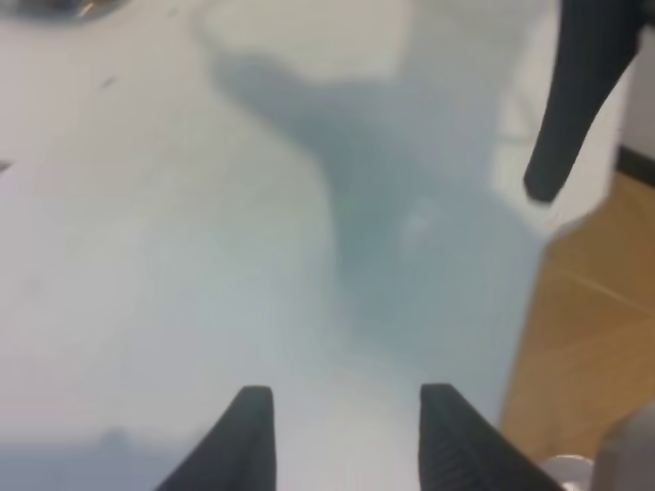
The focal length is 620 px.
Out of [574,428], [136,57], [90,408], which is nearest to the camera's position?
[90,408]

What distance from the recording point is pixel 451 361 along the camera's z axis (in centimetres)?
28.4

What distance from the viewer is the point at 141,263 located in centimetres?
27.4

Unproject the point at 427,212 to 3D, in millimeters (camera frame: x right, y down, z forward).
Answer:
(52, -15, 320)

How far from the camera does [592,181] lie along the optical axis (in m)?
0.35

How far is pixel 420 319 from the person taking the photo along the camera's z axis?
0.955ft

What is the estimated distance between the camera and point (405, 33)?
1.243ft

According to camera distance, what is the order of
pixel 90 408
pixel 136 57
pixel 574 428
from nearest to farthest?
pixel 90 408, pixel 136 57, pixel 574 428

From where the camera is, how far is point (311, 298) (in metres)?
0.29

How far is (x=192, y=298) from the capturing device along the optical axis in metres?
0.27

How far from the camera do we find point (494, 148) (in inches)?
13.74

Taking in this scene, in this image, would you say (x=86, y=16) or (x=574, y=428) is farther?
(x=574, y=428)

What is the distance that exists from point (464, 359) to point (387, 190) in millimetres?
94

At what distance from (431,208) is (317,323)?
0.295ft

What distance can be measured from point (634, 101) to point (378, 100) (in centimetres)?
97.0

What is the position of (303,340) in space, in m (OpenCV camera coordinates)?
(-0.010, 0.043, 0.276)

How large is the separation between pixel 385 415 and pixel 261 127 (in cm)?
15.8

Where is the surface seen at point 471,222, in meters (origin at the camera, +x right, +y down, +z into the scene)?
(0.075, -0.010, 0.322)

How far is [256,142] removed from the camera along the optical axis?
1.052 feet

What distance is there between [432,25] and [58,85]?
219 millimetres

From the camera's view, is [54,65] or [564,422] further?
[564,422]

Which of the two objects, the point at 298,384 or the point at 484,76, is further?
the point at 484,76

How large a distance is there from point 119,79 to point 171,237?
0.317 feet
